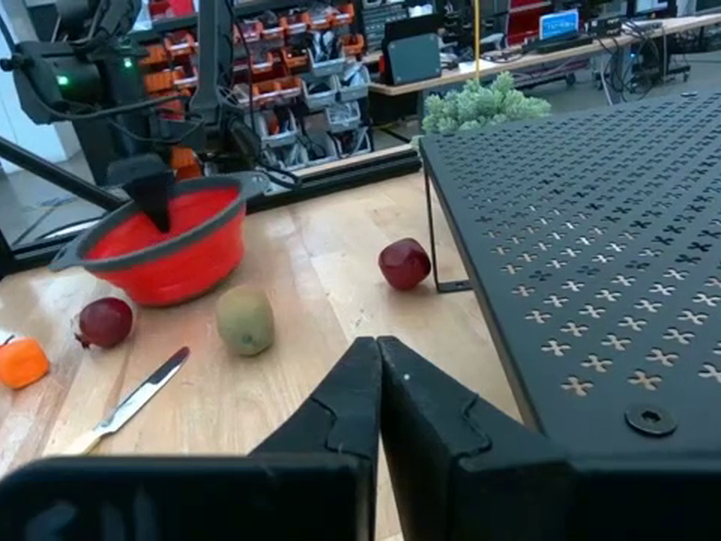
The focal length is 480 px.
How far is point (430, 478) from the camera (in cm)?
6.6
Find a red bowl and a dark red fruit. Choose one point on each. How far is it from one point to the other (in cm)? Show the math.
Red bowl: pixel (168, 265), depth ≈ 47.1 cm
Dark red fruit: pixel (403, 260), depth ≈ 42.6 cm
Offset across the image ≈ 22.1 cm
Depth offset = 47.1 − 42.6 = 4.5 cm
Straight-line distance = √(offset across the image² + depth offset²) = √(22.1² + 4.5²) = 22.6 cm
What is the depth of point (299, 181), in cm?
76.2
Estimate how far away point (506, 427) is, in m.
0.064
